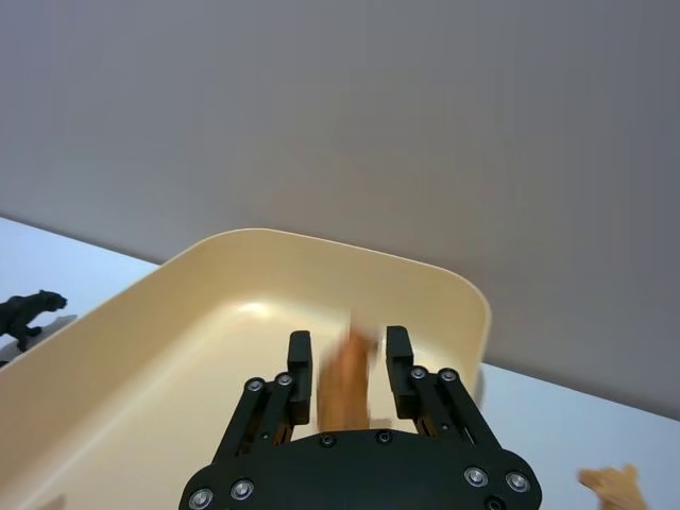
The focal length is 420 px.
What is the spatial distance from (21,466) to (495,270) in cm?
33.6

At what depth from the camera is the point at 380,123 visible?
28.3 centimetres

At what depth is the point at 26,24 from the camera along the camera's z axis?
38.1cm

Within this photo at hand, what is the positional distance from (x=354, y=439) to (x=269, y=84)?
26.1 cm

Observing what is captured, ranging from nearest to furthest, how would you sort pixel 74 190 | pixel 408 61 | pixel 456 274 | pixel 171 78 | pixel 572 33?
1. pixel 572 33
2. pixel 408 61
3. pixel 456 274
4. pixel 171 78
5. pixel 74 190

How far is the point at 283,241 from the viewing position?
14.55 inches

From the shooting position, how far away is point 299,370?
152 mm

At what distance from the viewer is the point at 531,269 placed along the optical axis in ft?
0.948

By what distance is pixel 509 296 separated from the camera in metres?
0.308

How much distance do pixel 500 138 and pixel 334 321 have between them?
0.206 meters

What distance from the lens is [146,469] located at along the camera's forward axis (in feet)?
0.895

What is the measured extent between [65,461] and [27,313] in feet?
0.472

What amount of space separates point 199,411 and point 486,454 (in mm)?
252

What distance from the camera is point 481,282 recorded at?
0.312 metres

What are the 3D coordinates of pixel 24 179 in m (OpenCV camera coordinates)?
(-0.392, -0.096, 0.518)

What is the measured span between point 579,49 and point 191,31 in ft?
0.854

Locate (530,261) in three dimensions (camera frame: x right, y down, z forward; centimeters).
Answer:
(13.2, 0.4, 28.6)

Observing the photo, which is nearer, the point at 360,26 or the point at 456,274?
the point at 360,26

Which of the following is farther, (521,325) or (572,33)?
(521,325)

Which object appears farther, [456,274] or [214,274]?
[214,274]

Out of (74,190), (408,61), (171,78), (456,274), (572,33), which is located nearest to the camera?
(572,33)

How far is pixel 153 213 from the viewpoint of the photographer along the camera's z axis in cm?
44.3

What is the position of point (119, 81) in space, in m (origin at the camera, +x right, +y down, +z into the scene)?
(-0.194, -0.155, 0.368)
